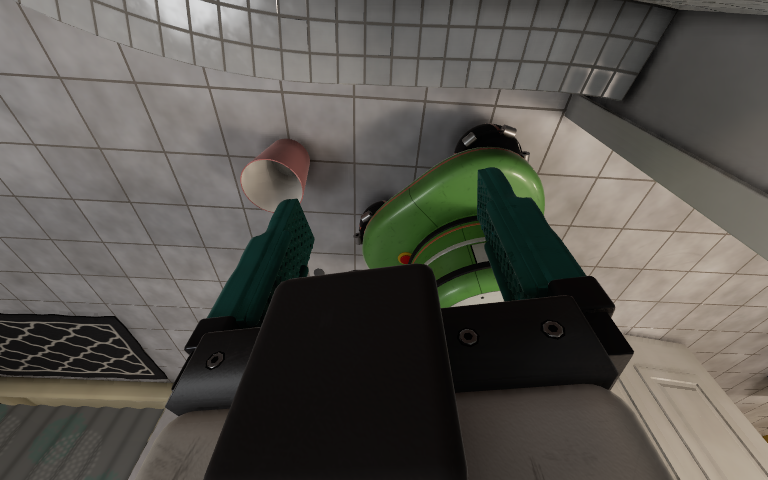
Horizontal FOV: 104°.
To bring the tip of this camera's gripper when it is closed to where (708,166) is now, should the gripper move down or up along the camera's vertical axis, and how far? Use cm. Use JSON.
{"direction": "up", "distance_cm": 10.2}

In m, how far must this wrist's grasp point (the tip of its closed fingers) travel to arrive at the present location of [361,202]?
0.935

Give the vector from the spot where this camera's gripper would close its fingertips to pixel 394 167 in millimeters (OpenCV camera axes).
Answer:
(32, -222, 835)

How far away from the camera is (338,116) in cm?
89.0

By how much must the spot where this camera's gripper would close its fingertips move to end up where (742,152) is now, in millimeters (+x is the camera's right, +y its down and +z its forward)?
(539, -115, 298)

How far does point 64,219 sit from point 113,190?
291mm

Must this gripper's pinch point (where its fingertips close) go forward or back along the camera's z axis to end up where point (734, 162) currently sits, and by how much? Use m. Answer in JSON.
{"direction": "forward", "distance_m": 0.307}

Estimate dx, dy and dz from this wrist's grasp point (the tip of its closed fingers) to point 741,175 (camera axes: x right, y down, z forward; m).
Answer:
(0.537, -0.080, 0.298)

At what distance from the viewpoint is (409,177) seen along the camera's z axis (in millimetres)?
1015

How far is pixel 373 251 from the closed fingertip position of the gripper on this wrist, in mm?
728

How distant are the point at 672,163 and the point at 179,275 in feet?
5.440

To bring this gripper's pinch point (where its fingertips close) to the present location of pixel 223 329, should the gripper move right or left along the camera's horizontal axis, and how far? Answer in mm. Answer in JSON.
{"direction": "left", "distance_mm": 52}

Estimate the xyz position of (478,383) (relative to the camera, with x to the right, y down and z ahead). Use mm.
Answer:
(18, 28, 59)

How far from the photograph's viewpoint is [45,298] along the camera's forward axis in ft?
4.748

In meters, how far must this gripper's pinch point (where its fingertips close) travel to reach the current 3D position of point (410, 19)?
0.588

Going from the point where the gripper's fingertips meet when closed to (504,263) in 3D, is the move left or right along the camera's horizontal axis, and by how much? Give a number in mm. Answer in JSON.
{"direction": "right", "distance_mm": 44}

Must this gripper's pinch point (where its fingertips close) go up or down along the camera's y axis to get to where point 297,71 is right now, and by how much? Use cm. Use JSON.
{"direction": "up", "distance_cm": 34.0}

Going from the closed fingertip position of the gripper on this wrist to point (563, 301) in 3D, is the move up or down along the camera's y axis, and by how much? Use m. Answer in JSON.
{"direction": "down", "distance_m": 0.031}

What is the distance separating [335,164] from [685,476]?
1.642m

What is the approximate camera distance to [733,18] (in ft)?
1.562
